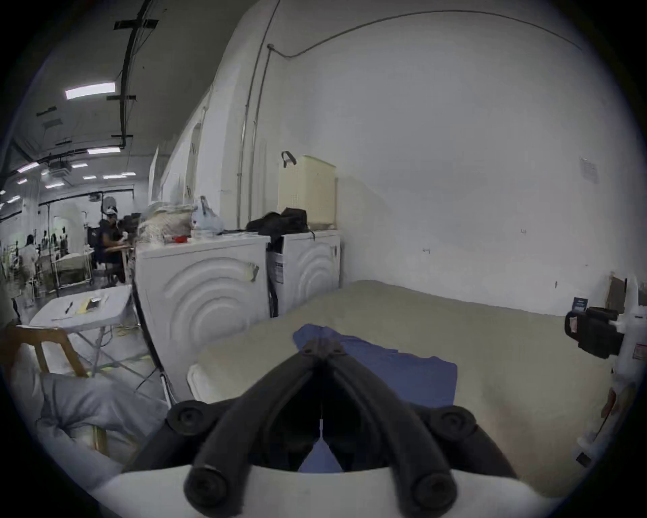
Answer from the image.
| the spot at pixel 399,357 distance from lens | 50.6 cm |
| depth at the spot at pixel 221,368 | 44.7 cm |
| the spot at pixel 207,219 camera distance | 89.1 cm |
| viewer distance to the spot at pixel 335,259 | 133.5 cm |
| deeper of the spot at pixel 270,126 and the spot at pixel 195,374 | The spot at pixel 270,126 |
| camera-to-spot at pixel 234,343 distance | 57.1 cm |
